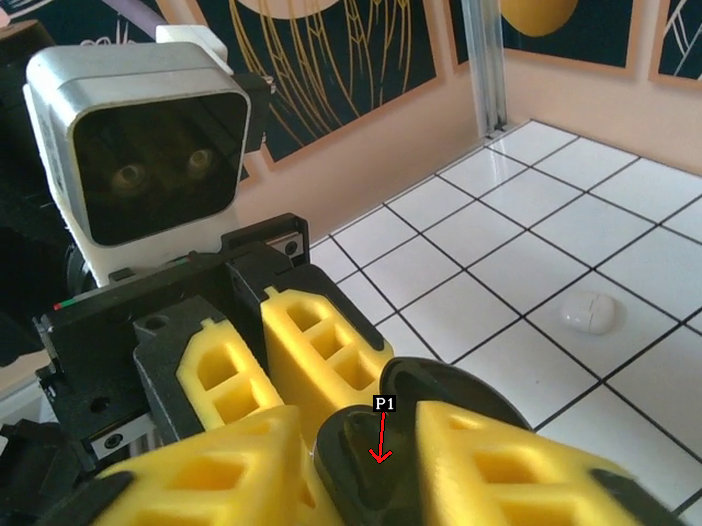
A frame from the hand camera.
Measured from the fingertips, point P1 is 8 millimetres away.
